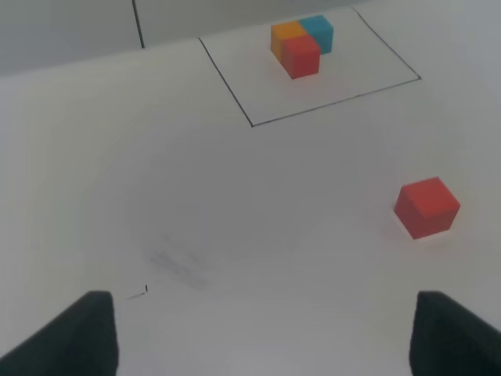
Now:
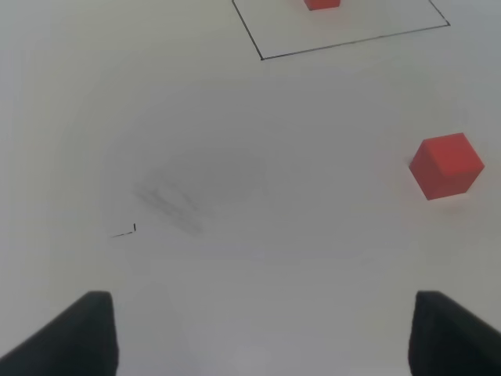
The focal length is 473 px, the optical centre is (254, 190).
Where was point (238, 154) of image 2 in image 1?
[236, 212]
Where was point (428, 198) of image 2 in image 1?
[414, 238]
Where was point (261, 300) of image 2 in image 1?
[266, 346]
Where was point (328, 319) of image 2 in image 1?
[330, 360]
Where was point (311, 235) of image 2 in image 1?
[308, 281]
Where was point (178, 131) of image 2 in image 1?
[181, 196]
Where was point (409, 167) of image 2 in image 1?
[394, 211]
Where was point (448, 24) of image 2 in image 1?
[419, 78]
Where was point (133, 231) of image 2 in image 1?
[145, 292]
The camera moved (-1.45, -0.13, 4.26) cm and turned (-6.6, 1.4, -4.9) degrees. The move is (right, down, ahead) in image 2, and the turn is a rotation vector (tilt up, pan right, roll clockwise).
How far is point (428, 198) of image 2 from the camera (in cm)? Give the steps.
Match in image 1: (414, 238)
Lens distortion: small
With the camera's turn undone = (414, 238) rotated by (6.6, -1.4, 4.9) degrees = (398, 196)
Disparity in x = 398 - 428 = -30 px
Pixels from centre = 398 - 254 = 144 px
Depth = (focal length * move right - pixels from centre * move ahead) / disparity = (473 * (-1.45) - 144 * 4.26) / (-30) = (-685.85 - 613.44) / (-30) = -1299.29 / (-30) = 43.3 cm
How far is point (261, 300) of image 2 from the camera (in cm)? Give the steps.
Match in image 1: (266, 346)
Lens distortion: small
With the camera's turn undone = (266, 346) rotated by (6.6, -1.4, 4.9) degrees = (244, 288)
Disparity in x = 244 - 261 = -17 px
Pixels from centre = 244 - 254 = -10 px
Depth = (focal length * move right - pixels from centre * move ahead) / disparity = (473 * (-1.45) - (-10) * 4.26) / (-17) = (-685.85 - (-42.6)) / (-17) = -643.25 / (-17) = 37.8 cm
